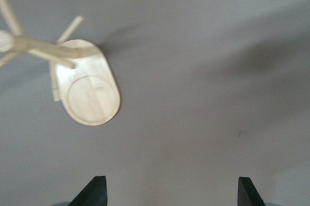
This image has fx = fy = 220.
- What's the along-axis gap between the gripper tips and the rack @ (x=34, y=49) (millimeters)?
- The rack @ (x=34, y=49): 150 mm.
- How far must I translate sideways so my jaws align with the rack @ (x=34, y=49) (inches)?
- I'd say 7.8 in left.
